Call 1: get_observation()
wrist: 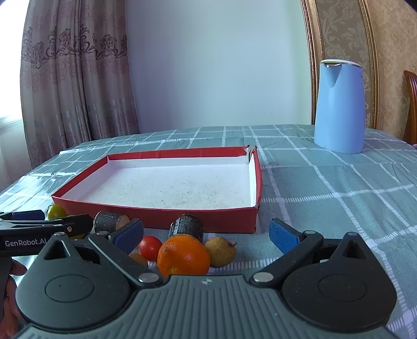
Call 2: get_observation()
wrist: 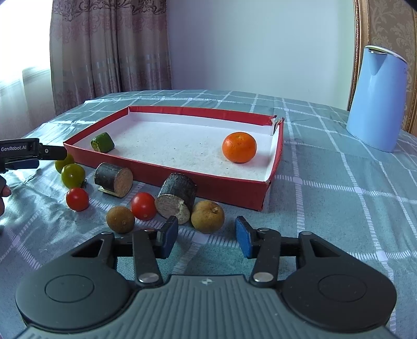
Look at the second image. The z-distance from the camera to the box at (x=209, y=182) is 186 mm.
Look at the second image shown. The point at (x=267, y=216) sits 177 mm from the camera.
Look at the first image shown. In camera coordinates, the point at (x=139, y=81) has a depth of 1264 mm.
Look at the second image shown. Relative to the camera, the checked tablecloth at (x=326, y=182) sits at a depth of 216 mm.
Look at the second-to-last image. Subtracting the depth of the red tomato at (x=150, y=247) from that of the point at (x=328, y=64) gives 165 mm.
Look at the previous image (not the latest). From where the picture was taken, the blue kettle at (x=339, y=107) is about 365 mm away.
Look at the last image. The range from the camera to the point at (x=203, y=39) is 1055 mm.
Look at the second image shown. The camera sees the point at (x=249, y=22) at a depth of 854 mm.
